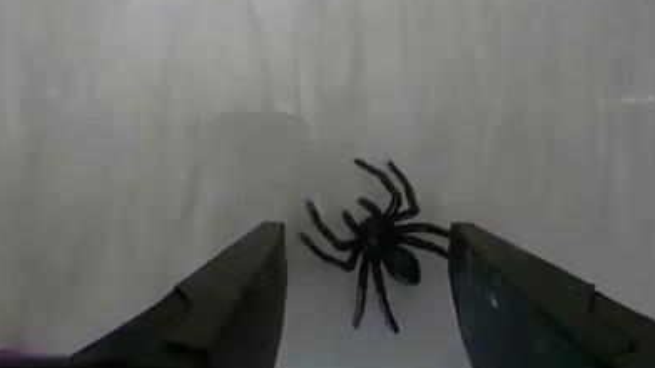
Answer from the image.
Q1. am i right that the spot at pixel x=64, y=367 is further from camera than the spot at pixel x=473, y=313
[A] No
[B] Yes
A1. A

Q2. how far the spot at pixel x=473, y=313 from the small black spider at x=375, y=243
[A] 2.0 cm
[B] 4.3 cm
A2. A

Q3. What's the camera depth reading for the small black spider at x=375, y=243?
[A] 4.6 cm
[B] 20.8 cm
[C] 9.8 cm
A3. C

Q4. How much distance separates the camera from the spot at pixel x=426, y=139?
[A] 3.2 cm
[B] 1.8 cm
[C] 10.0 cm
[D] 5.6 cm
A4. C

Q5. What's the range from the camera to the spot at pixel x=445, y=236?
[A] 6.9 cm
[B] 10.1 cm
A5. B

